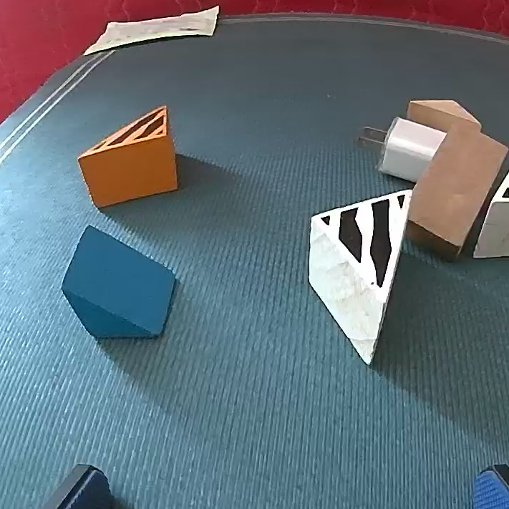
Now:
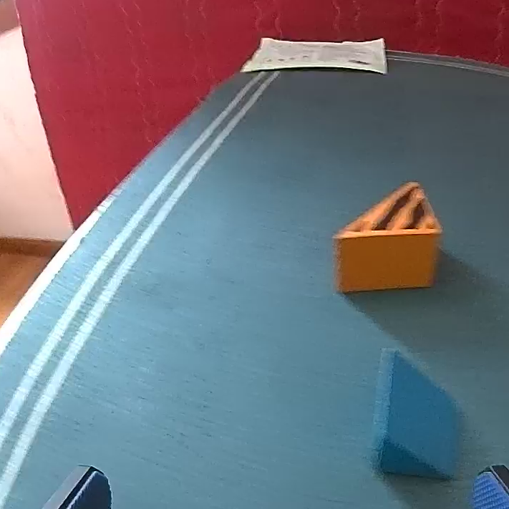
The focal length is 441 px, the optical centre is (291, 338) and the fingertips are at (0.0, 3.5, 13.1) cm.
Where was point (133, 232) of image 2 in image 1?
out of view
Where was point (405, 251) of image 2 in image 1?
[143, 159]
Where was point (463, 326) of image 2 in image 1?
[201, 214]
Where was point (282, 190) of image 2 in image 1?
[79, 141]
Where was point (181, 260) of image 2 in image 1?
out of view
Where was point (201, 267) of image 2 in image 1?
[0, 213]
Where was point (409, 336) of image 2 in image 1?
[147, 229]
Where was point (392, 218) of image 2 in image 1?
[131, 133]
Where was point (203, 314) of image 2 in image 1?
out of view
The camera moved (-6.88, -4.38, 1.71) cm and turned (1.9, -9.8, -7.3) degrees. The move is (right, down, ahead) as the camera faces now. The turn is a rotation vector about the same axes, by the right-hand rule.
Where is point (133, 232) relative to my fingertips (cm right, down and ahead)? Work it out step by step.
In image 1: out of view, so can't triangulate
Depth by eye: about 22.0 cm
Right of the camera: about -8.5 cm
Down from the camera: about -5.7 cm
From the fingertips = (right, down, depth) - fingertips = (-8.5, -5.7, 22.0) - (0.0, 3.5, 13.1) = (-8.5, -9.2, 8.9) cm
Would the fingertips close on that exact spot? no
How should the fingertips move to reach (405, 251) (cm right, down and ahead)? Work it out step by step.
In image 1: (143, 159)
Lens distortion: too large to triangulate
Depth by eye: about 16.6 cm
Right of the camera: about 4.4 cm
Down from the camera: about -3.4 cm
From the fingertips = (right, down, depth) - fingertips = (4.4, -3.4, 16.6) - (0.0, 3.5, 13.1) = (4.4, -6.9, 3.5) cm
Would the fingertips close on that exact spot? no
